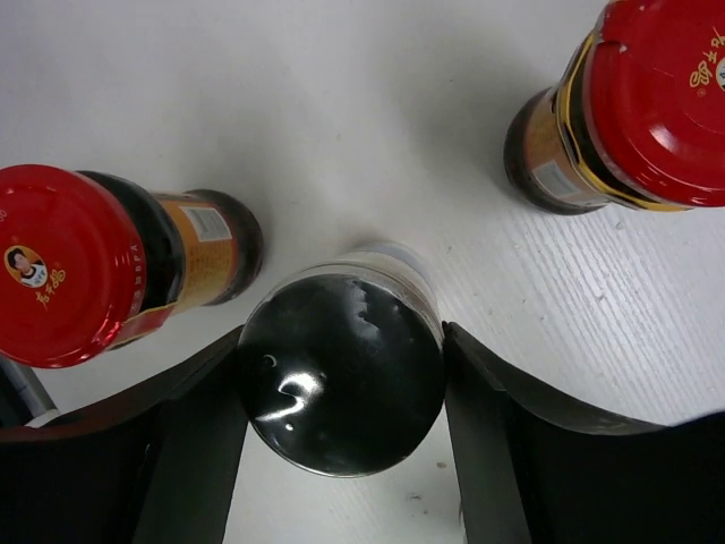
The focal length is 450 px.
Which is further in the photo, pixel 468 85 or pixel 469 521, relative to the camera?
pixel 468 85

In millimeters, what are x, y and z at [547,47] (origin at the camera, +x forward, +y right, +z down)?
(236, 97, -122)

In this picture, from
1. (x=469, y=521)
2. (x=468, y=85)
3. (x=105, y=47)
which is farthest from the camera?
(x=105, y=47)

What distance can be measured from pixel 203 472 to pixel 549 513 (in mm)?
72

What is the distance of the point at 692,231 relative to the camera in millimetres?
239

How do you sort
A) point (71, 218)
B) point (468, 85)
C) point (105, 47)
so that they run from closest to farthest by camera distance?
point (71, 218)
point (468, 85)
point (105, 47)

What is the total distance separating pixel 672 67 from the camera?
0.109 metres

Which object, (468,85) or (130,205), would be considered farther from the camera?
(468,85)

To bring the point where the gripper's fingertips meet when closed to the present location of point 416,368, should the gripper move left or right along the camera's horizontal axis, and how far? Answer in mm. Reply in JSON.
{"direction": "right", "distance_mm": 18}

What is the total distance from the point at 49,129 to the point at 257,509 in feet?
0.902

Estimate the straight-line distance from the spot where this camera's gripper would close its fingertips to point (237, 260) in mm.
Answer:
105

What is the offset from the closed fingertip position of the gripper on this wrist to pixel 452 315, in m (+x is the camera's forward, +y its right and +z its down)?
(0.111, 0.056, 0.004)

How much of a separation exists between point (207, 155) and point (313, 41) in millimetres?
90

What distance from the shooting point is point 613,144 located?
0.116 metres

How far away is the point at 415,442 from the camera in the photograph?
116mm

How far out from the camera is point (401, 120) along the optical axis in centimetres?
25.0

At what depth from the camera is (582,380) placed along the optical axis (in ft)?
0.837

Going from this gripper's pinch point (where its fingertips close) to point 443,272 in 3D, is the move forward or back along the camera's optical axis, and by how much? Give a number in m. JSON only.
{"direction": "forward", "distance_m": 0.108}

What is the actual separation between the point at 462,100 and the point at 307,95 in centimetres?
8.7

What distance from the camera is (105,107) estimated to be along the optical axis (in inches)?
10.63

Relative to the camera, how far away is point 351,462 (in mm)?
116

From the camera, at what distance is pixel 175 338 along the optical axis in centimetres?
28.3

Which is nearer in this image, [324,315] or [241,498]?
[324,315]

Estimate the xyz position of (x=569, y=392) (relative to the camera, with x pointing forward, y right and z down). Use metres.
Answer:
(0.257, 0.118, 0.068)

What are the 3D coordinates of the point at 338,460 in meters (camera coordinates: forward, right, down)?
(0.117, -0.007, 0.048)

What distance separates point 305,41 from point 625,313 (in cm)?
23.6

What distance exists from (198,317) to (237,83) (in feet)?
0.469
